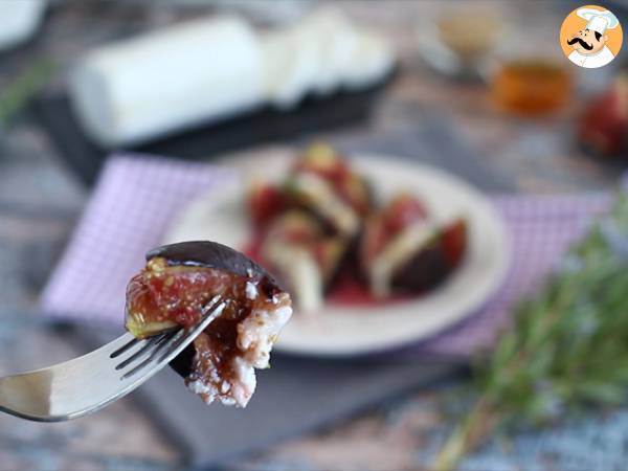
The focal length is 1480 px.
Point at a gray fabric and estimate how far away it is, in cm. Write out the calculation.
Position in the image: (312, 378)
Endpoints: (202, 466), (478, 161)
Apparent size = √((478 - 202)² + (466 - 161)²) = 411 px
Actual size ≈ 21.6 cm
Depth = focal length × actual size / apparent size = 1480 × 21.6 / 411 = 77.8 cm
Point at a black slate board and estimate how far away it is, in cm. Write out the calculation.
Position in the image: (211, 132)
Endpoints: (54, 141), (368, 113)
Apparent size = √((368 - 54)² + (141 - 113)²) = 315 px
Actual size ≈ 22.1 cm
Depth = focal length × actual size / apparent size = 1480 × 22.1 / 315 = 103.8 cm
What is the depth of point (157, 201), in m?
0.93
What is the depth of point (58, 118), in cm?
103.0
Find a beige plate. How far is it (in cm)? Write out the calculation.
Position in the image: (368, 320)
Endpoints: (171, 226), (503, 276)
Apparent size = √((503 - 171)² + (276 - 226)²) = 336 px
Actual size ≈ 19.2 cm
Depth = focal length × actual size / apparent size = 1480 × 19.2 / 336 = 84.6 cm
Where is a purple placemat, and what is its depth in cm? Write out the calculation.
Position in the image: (176, 184)
Endpoints: (71, 239), (561, 251)
Apparent size = √((561 - 71)² + (251 - 239)²) = 490 px
Actual size ≈ 29.7 cm
Depth = focal length × actual size / apparent size = 1480 × 29.7 / 490 = 89.7 cm
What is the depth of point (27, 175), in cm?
98.3
